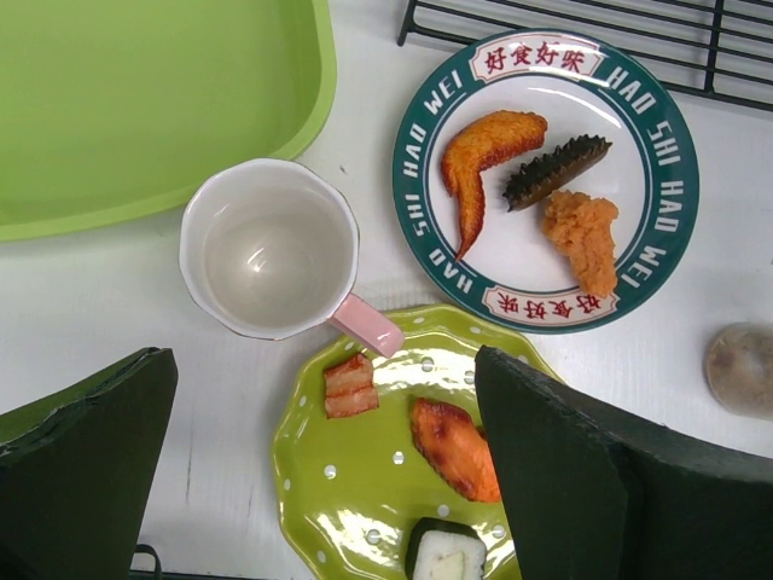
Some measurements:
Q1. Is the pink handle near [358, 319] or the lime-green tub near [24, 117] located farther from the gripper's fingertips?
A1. the lime-green tub

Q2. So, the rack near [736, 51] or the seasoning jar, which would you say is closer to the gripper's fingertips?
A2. the seasoning jar

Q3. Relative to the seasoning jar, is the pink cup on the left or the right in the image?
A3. left

